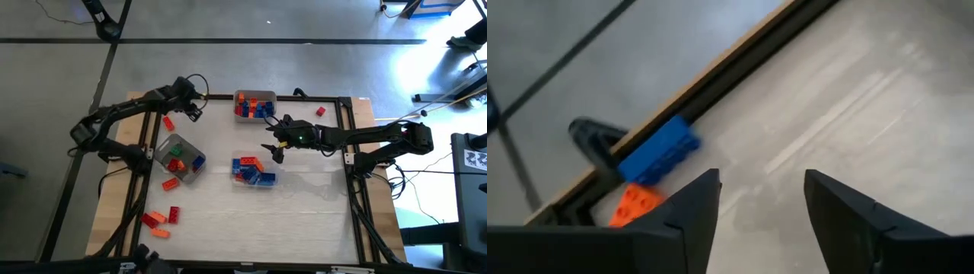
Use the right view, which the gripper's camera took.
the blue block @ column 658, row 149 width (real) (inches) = 1.3
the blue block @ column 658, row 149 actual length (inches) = 2.6
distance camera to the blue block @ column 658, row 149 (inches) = 7.8
